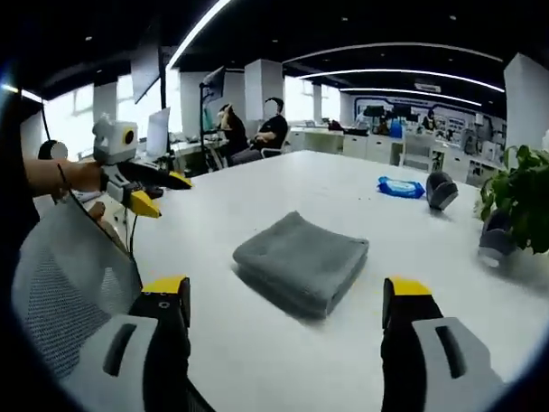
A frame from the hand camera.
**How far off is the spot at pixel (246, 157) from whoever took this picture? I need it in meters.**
2.194 meters

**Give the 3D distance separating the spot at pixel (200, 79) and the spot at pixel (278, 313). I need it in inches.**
206.6 inches

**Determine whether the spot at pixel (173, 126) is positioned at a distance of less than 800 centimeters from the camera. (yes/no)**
Yes

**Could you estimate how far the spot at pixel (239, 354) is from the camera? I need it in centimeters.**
17.8 centimeters

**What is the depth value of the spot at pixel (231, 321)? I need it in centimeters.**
22.3 centimeters

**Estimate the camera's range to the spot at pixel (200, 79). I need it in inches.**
150.7 inches

